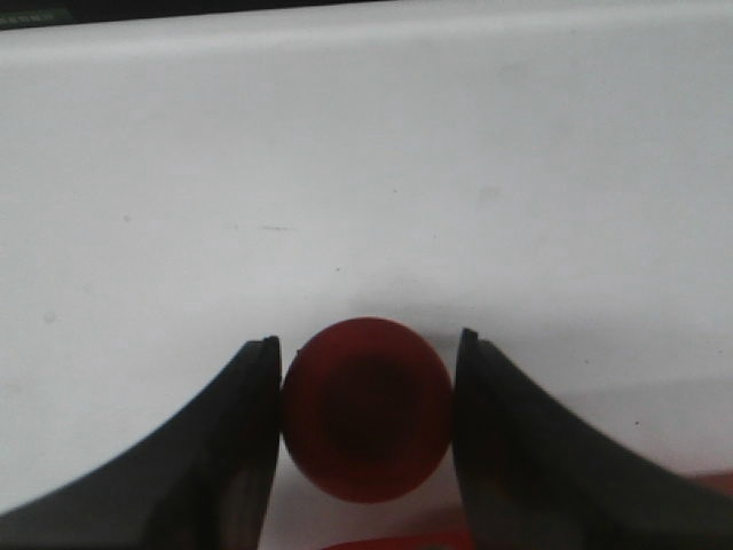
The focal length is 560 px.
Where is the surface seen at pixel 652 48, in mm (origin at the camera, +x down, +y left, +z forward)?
(-83, -117, 234)

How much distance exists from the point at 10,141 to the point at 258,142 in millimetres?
96

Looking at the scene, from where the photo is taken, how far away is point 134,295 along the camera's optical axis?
8.11 inches

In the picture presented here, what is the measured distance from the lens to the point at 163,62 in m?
0.230

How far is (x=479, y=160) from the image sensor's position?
220mm

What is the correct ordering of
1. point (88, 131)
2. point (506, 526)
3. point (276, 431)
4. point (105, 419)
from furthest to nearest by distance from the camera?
point (88, 131), point (105, 419), point (276, 431), point (506, 526)

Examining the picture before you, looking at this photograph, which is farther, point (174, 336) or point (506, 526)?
point (174, 336)

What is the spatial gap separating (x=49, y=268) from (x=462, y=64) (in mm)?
178

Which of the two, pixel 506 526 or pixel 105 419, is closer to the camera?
pixel 506 526

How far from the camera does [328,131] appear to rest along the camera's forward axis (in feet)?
0.732

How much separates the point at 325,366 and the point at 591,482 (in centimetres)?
6.1

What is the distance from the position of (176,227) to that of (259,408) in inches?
5.08

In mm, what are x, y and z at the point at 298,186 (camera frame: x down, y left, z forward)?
(-25, 27, 217)

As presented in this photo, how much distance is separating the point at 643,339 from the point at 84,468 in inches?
7.83

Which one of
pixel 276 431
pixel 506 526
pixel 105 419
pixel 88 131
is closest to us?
pixel 506 526

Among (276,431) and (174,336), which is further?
(174,336)

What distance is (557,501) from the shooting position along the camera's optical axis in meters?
0.070

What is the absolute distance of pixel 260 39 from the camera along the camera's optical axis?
0.764ft

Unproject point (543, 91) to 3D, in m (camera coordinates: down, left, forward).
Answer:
(-0.064, -0.071, 0.228)

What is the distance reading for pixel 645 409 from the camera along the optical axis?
19.5 centimetres

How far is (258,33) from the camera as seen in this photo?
0.234 metres

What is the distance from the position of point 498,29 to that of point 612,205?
8.7 cm

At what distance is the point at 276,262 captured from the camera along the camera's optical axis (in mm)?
209
